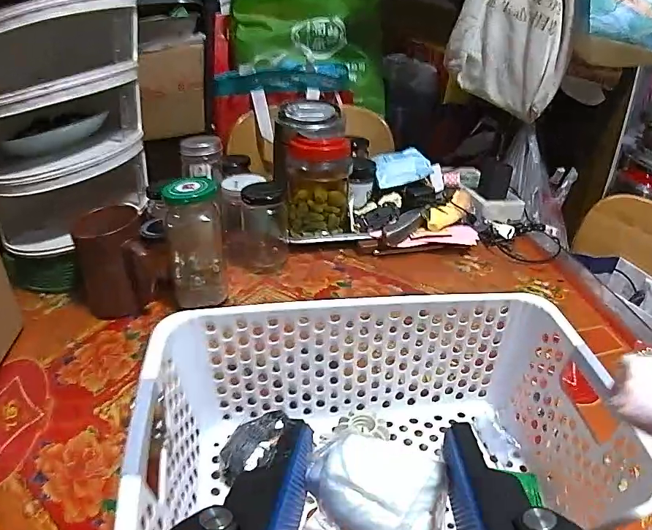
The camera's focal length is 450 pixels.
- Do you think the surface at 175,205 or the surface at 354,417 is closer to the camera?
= surface at 354,417
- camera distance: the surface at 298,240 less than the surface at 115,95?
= No.
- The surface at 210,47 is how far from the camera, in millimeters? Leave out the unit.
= 877
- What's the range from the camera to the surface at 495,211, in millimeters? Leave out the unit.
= 745
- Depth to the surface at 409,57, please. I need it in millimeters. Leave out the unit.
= 1138
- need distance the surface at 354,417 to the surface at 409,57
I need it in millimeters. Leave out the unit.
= 1069
